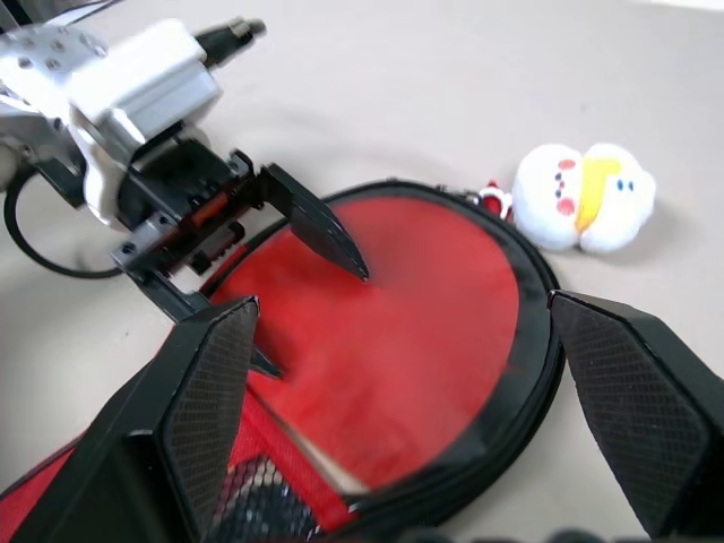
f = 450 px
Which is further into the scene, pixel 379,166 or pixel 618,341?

pixel 379,166

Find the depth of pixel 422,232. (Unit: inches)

10.2 inches

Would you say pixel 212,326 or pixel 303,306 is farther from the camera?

pixel 303,306

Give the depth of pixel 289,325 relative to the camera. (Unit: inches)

9.1 inches

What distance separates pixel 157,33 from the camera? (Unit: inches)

6.1 inches

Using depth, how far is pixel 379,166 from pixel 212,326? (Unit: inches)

10.8 inches

